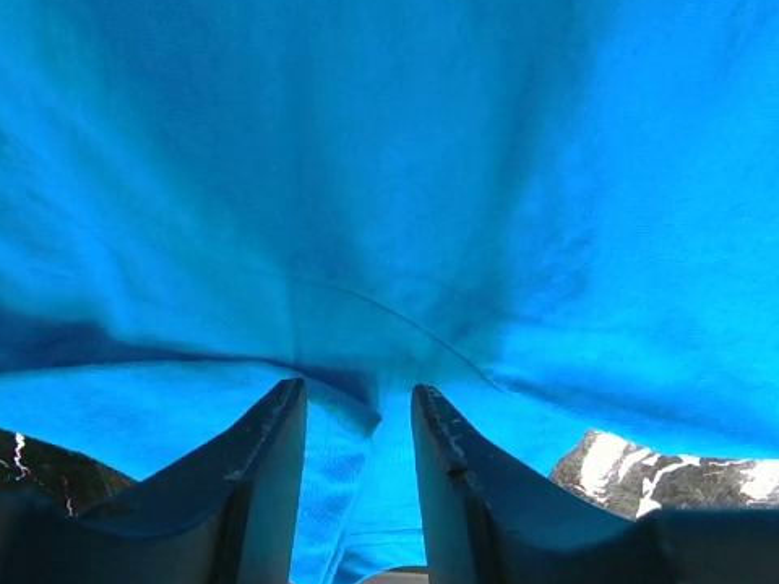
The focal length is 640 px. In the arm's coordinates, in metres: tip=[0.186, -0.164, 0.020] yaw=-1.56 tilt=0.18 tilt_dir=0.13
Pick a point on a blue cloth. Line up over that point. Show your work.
Blue cloth: pixel (552, 176)
Where the gripper would land: (358, 380)
Gap right in the picture ≈ 0.037 m
Gap up in the picture ≈ 0.057 m
Picture right, in the arm's axes = (cos(yaw), sin(yaw)) = (cos(-1.56), sin(-1.56)) = (0.011, -1.000)
Picture up, in the arm's axes = (-sin(yaw), cos(yaw)) = (1.000, 0.011)
Move = gap right * picture right + gap up * picture up = 0.037 * (0.011, -1.000) + 0.057 * (1.000, 0.011) = (0.057, -0.036) m
Target = tip + move = (0.186, -0.164) + (0.057, -0.036) = (0.243, -0.200) m
Length of the move = sqrt(0.057^2 + (-0.036)^2) = 0.067 m
Lined up to begin with (within 0.02 m)? 0.067 >= 0.02, so no
